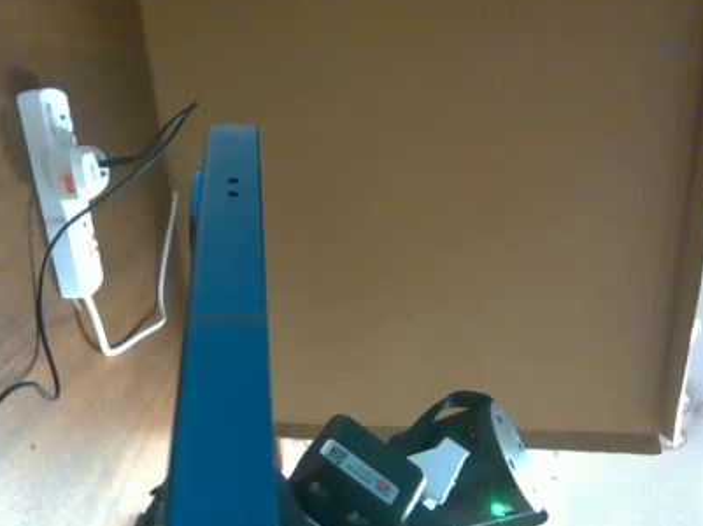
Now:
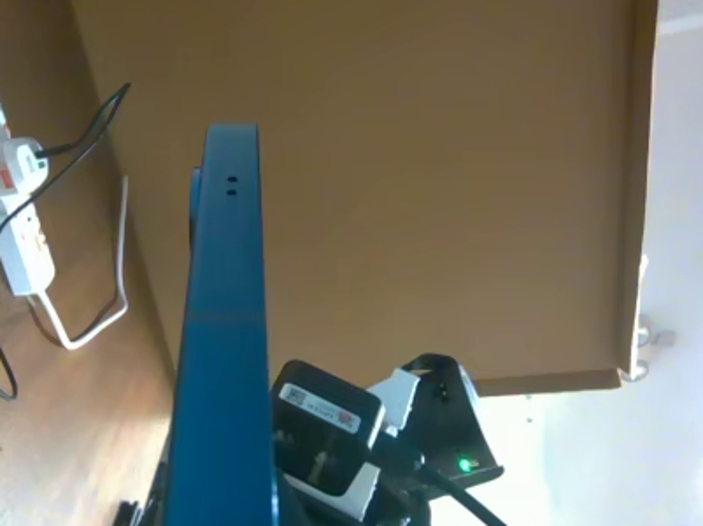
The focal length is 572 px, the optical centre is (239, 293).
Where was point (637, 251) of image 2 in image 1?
[690, 314]
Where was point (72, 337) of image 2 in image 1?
[111, 344]
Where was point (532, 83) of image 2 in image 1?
[593, 135]
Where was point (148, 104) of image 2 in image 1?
[205, 124]
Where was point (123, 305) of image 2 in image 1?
[161, 318]
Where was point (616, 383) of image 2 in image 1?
[656, 449]
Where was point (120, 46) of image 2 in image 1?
[184, 66]
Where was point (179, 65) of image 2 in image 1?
[240, 89]
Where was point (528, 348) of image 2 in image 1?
[566, 402]
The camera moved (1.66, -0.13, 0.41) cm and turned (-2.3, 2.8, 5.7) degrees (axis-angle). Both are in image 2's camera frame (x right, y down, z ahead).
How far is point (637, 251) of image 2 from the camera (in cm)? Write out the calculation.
In image 1: (690, 314)
Lens distortion: small
Without the rotation = (690, 314) rotated by (2.3, -2.8, -5.7) degrees = (645, 249)
Disparity in x = 645 − 637 = 8 px, too small to triangulate
Depth by eye ≈ 83.6 cm
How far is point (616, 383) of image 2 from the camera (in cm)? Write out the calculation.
In image 1: (656, 449)
Lens distortion: small
Without the rotation = (656, 449) rotated by (2.3, -2.8, -5.7) degrees = (623, 381)
Disparity in x = 623 − 616 = 7 px, too small to triangulate
Depth by eye ≈ 91.5 cm
